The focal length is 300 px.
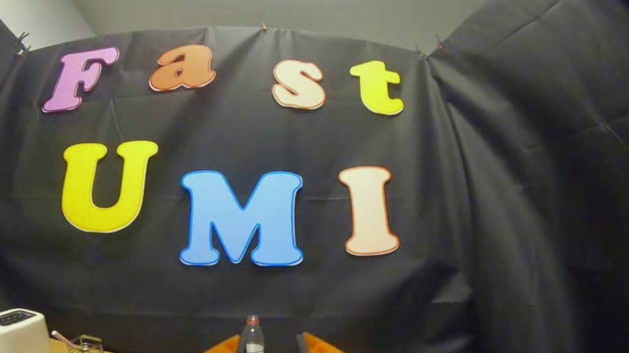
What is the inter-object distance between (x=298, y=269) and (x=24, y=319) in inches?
30.72

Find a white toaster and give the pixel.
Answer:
[12,340]

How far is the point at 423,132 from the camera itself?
3.481 ft

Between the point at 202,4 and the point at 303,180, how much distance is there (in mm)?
2046

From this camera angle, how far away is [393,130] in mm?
1041

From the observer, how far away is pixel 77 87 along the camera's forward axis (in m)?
0.782

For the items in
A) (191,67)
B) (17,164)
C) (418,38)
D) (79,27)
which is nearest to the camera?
(17,164)

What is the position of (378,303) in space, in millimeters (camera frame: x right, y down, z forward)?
(205, 421, 796)

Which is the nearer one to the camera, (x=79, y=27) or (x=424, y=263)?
(x=424, y=263)

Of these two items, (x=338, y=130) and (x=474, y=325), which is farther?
(x=338, y=130)

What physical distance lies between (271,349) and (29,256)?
847mm

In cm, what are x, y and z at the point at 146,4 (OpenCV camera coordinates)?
(-121.0, -165.5, 169.6)

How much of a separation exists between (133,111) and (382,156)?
86.5 cm

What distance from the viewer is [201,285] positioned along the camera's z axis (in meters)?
0.724

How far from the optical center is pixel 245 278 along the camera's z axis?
29.91 inches

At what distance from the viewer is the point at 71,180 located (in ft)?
2.285

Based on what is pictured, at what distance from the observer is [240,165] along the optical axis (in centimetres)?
87.2

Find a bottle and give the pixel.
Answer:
(251, 348)

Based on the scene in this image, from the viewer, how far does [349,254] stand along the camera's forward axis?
0.840 metres
